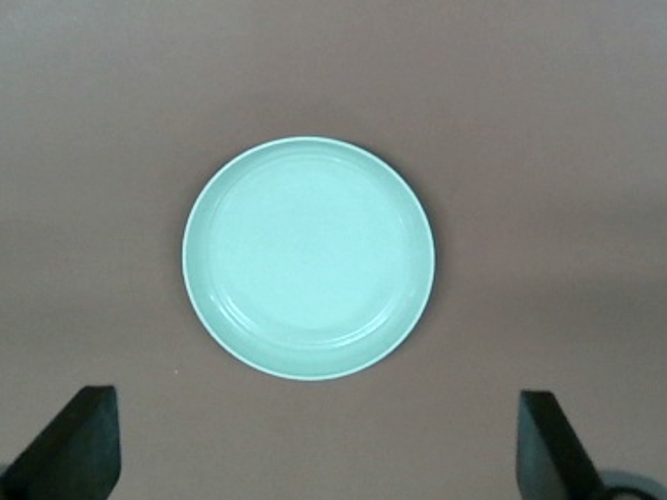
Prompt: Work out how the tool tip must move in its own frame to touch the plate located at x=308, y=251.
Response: left 36 mm, then down 61 mm, then forward 386 mm

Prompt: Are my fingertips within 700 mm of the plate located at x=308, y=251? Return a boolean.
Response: true

